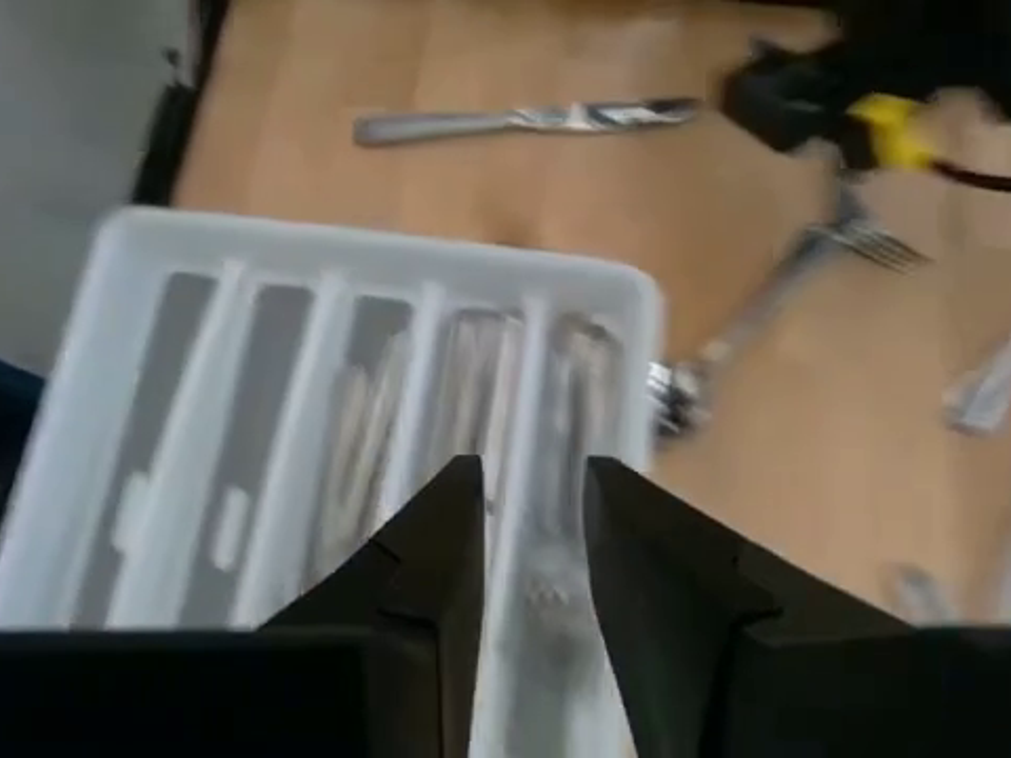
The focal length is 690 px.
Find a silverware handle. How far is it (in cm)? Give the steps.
Position in the image: (407, 127)
Opposite edges: (354, 129), (510, 129)
Span in the image = 510 - 354 = 156 px
Physical span ≈ 9.9 cm
Distance from the camera = focal length × physical span / span in the image = 690 × 9.9 / 156 = 43.8 cm
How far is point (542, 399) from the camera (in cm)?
36.8
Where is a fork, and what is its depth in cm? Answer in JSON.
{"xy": [851, 232], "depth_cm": 40.5}
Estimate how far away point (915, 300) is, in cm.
39.3
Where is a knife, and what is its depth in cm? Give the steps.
Position in the image: (664, 112)
Opposite edges: (354, 132), (695, 112)
Span in the image = √((695 - 354)² + (132 - 112)²) = 342 px
Physical span ≈ 21.5 cm
Distance from the camera = focal length × physical span / span in the image = 690 × 21.5 / 342 = 43.4 cm
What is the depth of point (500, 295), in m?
0.385
